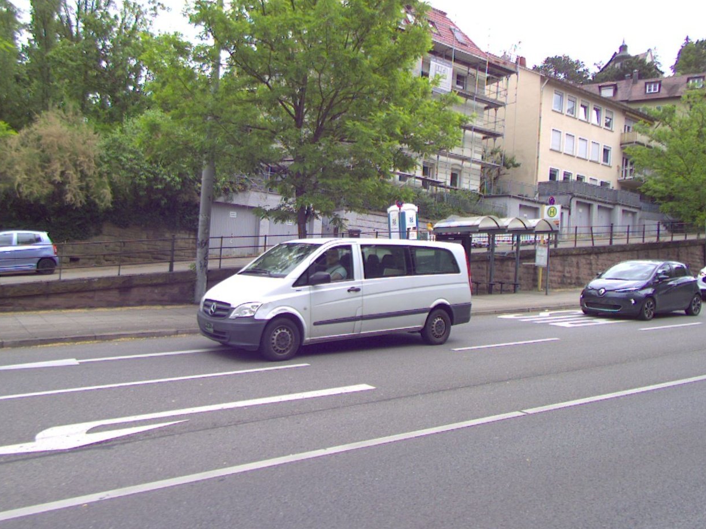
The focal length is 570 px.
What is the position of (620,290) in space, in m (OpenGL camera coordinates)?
(7.03, -0.66, -16.09)

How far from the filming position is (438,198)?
3565 cm

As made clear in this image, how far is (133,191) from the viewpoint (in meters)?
23.7

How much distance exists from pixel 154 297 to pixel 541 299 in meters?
11.8

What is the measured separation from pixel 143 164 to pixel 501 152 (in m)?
31.0

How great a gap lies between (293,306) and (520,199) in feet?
110

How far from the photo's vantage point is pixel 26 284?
12612 millimetres

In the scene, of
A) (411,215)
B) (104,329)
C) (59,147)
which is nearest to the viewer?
(104,329)

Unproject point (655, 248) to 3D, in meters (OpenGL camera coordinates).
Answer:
(15.41, 0.79, -31.39)

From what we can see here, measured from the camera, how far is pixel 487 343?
10457 mm

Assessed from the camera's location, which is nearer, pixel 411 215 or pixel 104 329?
pixel 104 329

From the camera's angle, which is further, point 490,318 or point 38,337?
point 490,318

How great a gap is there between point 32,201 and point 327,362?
17.7 m

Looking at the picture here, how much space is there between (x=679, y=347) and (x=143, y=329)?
9.66 m

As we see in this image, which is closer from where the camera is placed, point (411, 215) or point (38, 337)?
point (38, 337)

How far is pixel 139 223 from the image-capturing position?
2300cm

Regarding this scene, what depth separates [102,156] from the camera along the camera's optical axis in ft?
68.6

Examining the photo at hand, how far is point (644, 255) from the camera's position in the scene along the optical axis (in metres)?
30.9

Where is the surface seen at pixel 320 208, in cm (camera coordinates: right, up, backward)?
(-89, 143, -1495)

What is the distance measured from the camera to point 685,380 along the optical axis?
26.3 feet

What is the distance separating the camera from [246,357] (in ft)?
27.1

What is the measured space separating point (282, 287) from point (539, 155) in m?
40.5

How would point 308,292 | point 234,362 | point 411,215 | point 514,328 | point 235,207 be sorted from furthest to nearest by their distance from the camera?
point 411,215 → point 235,207 → point 514,328 → point 308,292 → point 234,362
